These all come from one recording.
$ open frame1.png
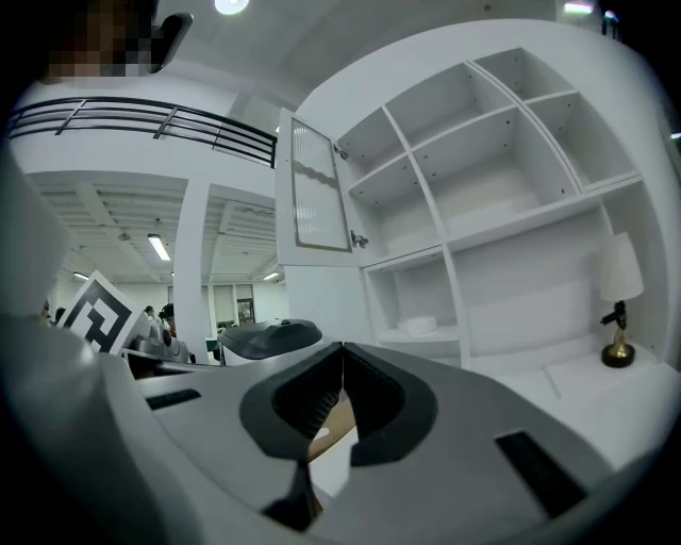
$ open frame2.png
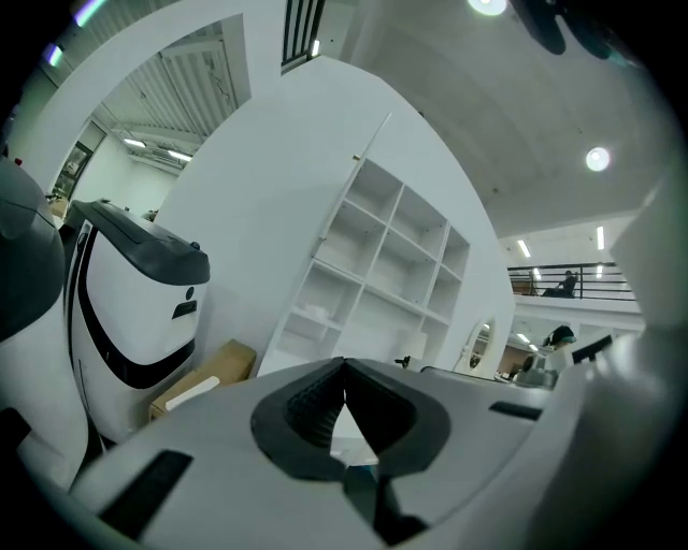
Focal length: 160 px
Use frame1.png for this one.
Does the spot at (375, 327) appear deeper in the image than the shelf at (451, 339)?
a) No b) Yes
b
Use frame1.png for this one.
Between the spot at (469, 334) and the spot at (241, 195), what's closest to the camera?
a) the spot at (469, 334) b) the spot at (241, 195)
a
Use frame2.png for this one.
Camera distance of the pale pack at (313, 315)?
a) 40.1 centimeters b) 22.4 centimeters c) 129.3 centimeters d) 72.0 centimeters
d
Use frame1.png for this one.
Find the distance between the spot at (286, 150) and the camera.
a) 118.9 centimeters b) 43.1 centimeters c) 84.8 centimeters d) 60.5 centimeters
b
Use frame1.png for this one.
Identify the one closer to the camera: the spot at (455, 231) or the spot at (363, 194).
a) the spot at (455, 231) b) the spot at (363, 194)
a
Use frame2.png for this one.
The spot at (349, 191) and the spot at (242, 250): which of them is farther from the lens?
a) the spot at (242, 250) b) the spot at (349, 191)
b
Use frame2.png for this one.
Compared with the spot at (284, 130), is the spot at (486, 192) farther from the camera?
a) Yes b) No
a
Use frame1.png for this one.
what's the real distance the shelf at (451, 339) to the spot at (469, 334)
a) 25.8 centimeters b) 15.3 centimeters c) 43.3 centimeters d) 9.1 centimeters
a
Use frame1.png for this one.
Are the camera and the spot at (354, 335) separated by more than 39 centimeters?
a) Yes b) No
a
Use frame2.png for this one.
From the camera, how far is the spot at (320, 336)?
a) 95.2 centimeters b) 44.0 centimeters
a
